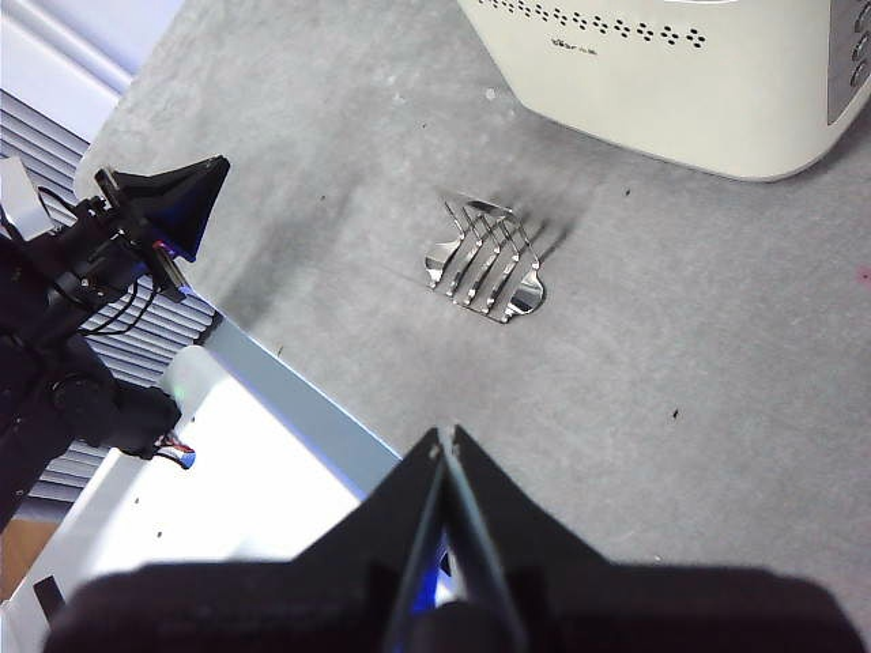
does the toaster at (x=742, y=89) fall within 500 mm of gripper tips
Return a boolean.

true

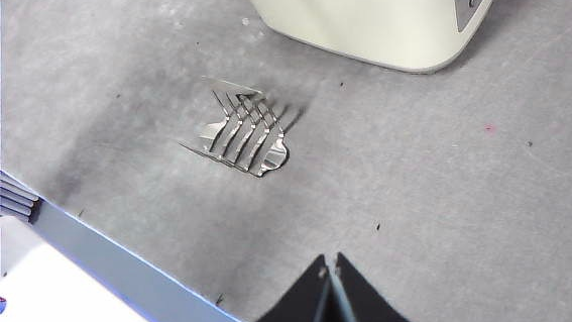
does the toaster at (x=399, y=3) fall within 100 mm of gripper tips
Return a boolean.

false

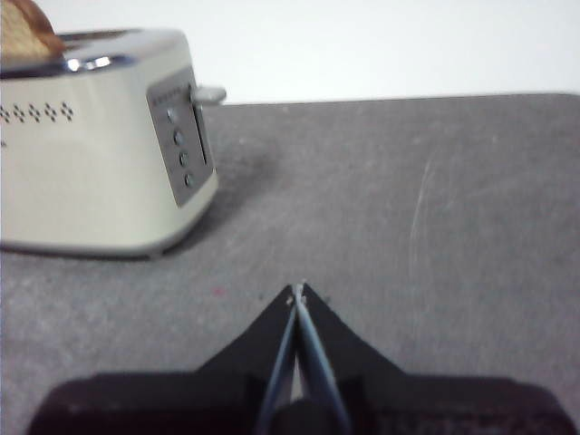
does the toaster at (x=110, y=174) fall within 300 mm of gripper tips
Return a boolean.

true

